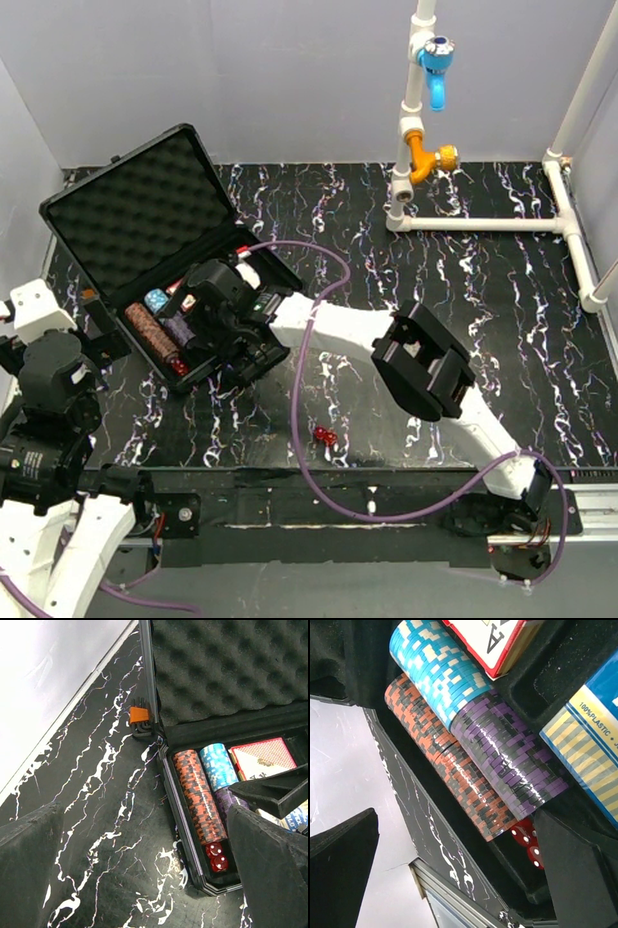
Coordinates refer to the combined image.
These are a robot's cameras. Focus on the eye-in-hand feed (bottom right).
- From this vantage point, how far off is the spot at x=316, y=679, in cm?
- 22.9 cm.
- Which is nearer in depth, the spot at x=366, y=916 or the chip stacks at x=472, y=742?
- The chip stacks at x=472, y=742.
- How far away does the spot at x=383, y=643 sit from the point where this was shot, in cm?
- 18.3 cm.
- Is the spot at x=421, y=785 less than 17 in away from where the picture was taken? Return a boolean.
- True
